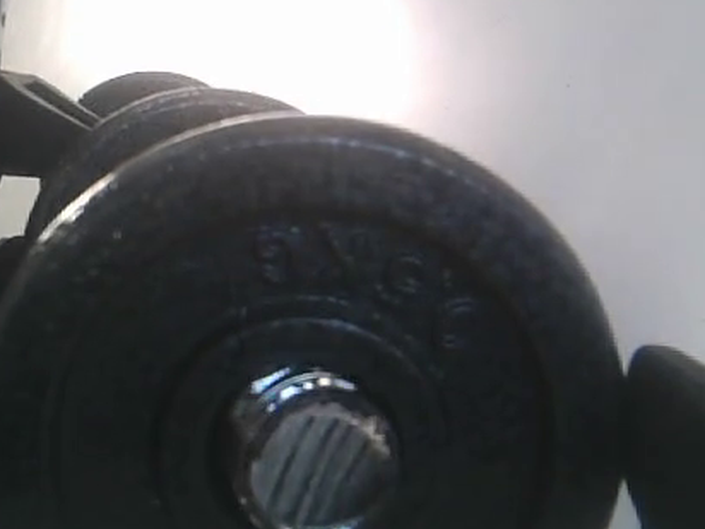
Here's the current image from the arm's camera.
Let me know the depth of the spot at pixel 346,278. Use mm. Return JSON. -> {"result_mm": 96}
Estimate the distance from the camera to the spot at pixel 594,0. Use mm. Return JSON. -> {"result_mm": 240}
Is the spot at pixel 647,86 further away from the camera than the spot at pixel 596,392? Return JSON. -> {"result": true}
Straight-line distance, the spot at pixel 346,278 to the spot at pixel 305,257? Use mm. Return JSON. -> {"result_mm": 5}
Give me the range from the camera to the spot at pixel 565,295. Use mm. Return JSON. -> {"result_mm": 101}
how far away is the spot at pixel 7,411 from the camera in this shot
Use mm. Return JSON. -> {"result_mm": 93}
Camera distance of the spot at pixel 305,257? Use mm. Return JSON. -> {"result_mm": 95}
